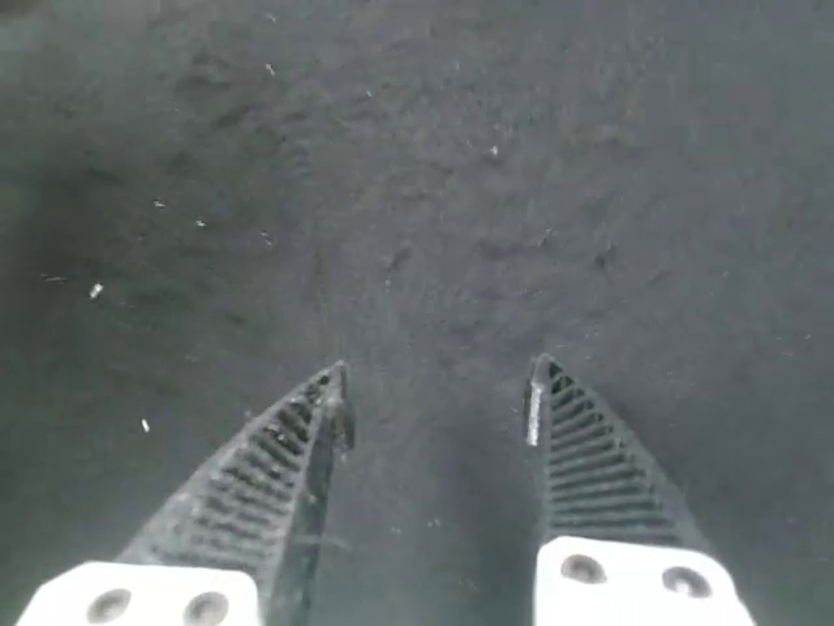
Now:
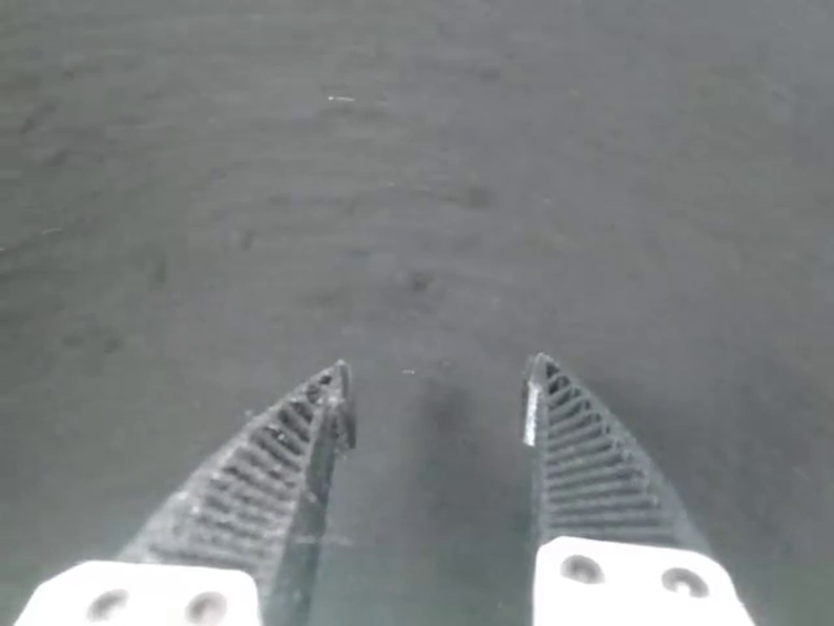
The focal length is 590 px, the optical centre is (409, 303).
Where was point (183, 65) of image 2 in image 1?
[359, 90]
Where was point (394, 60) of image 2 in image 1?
[546, 120]
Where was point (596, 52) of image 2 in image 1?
[729, 147]
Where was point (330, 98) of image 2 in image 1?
[484, 145]
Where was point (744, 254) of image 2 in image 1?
[825, 361]
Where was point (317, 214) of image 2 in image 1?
[455, 250]
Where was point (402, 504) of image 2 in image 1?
[487, 521]
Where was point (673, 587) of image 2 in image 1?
on the gripper
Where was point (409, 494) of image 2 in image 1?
[495, 515]
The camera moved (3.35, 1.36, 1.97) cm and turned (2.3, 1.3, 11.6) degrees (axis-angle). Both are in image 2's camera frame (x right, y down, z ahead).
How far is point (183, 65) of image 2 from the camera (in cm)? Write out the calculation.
Same point in image 1: (359, 90)
Lens distortion: small
Corrected for the turn = (359, 90) rotated by (-2.3, -1.3, -11.6) degrees = (307, 131)
Shift in x = 307 - 183 = 124 px
Pixels from centre = 307 - 409 = -102 px
Depth = (focal length * move right - pixels from centre * move ahead) / shift = (590 * 3.35 - (-102) * 1.97) / 124 = (1976.5 - (-200.94)) / 124 = 2177.44 / 124 = 17.6 cm
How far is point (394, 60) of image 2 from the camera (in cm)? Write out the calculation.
Same point in image 1: (546, 120)
Lens distortion: small
Corrected for the turn = (546, 120) rotated by (-2.3, -1.3, -11.6) degrees = (494, 124)
Shift in x = 494 - 394 = 100 px
Pixels from centre = 494 - 409 = 85 px
Depth = (focal length * move right - pixels from centre * move ahead) / shift = (590 * 3.35 - 85 * 1.97) / 100 = (1976.5 - 167.45) / 100 = 1809.05 / 100 = 18.1 cm
